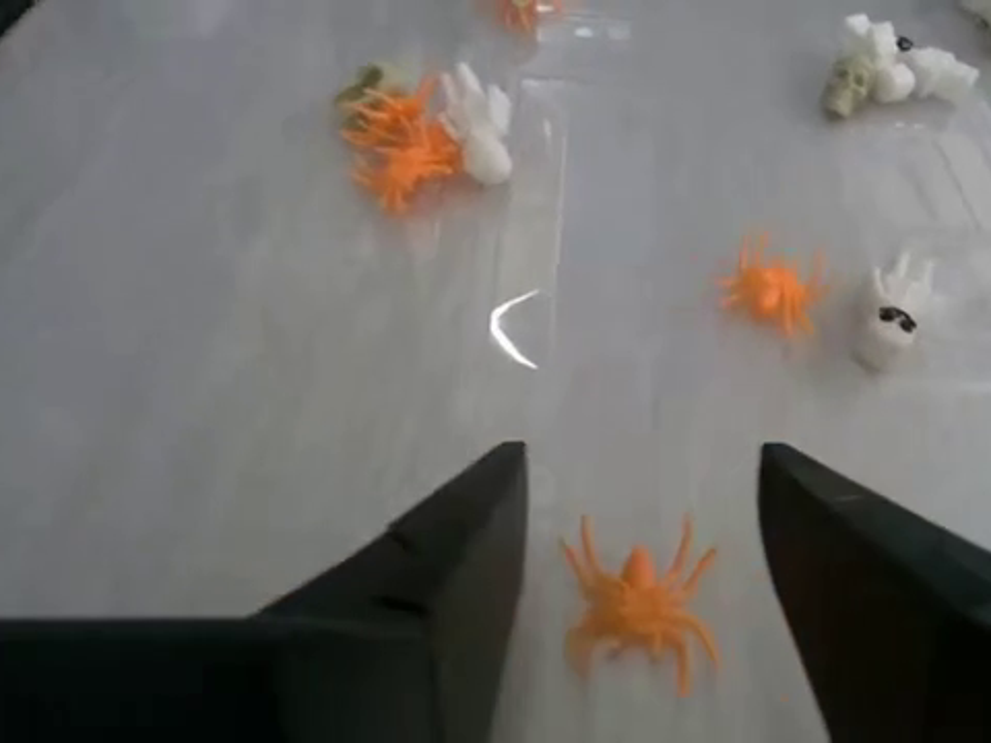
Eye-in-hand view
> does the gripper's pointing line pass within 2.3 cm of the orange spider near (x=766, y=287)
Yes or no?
No
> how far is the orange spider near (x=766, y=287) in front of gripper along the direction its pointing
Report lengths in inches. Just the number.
2.9
